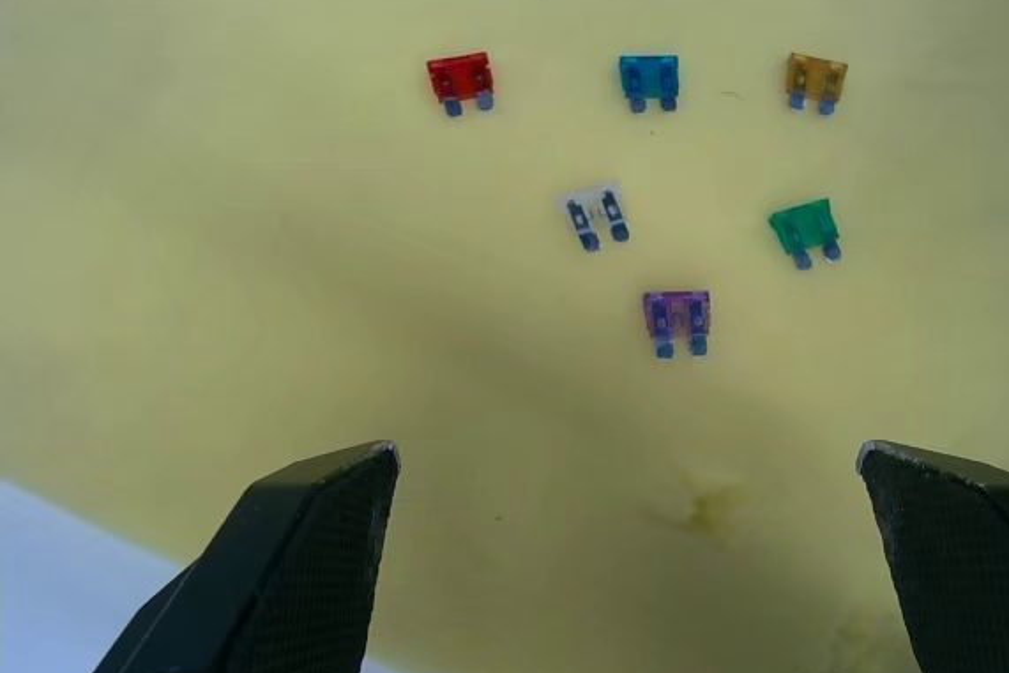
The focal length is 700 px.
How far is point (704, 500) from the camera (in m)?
0.179
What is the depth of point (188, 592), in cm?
6.2
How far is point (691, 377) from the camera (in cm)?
19.1
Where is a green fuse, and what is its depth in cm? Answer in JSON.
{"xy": [803, 226], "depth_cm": 20.4}
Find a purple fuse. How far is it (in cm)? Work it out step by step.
Position in the image: (674, 313)
Edges: (647, 325), (709, 325)
Span in the image = 709 - 647 = 62 px
Physical span ~ 1.7 cm
Depth = focal length * physical span / span in the image = 700 * 1.7 / 62 = 19.2 cm
